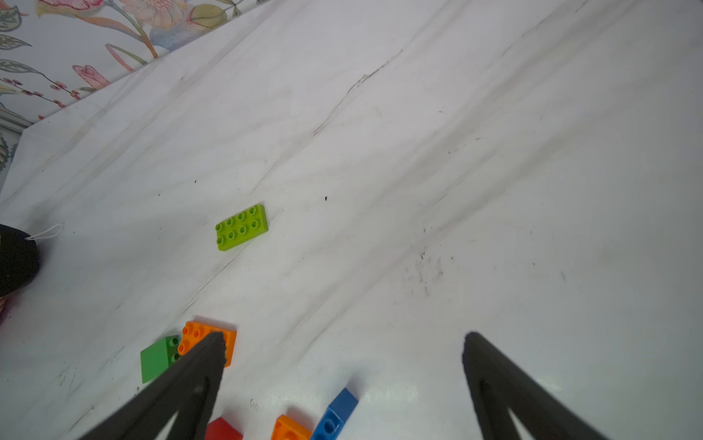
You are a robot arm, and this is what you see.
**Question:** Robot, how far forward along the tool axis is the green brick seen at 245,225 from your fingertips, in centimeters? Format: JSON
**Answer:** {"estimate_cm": 18.5}

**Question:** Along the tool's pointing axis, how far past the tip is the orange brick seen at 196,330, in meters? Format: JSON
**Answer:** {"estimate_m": 0.118}

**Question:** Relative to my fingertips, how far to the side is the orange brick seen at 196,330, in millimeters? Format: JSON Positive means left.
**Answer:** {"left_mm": 159}

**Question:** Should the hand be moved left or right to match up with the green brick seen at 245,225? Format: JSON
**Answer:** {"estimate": "left"}

